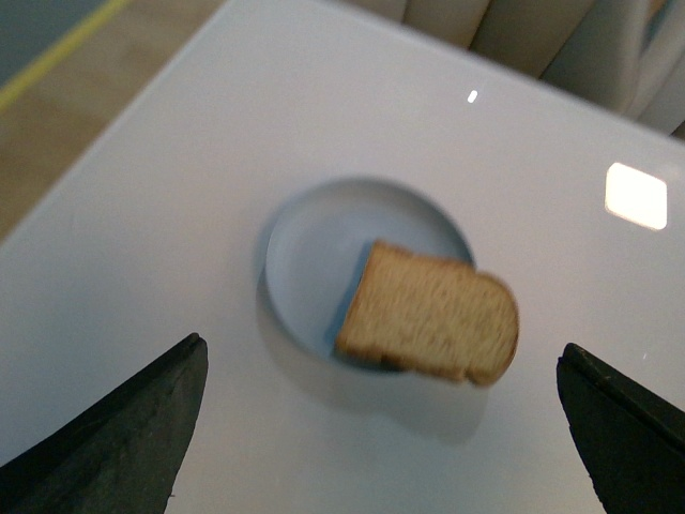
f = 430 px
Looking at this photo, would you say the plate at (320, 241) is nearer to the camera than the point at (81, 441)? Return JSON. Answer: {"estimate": false}
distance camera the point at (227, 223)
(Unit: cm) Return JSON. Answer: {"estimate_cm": 41.4}
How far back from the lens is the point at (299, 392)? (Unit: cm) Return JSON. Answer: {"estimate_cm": 34.8}
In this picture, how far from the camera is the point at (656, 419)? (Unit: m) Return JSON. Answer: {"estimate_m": 0.073}
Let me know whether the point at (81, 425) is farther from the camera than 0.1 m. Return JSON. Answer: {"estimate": false}
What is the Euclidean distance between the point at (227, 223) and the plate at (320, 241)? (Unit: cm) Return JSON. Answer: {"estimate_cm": 9.2}
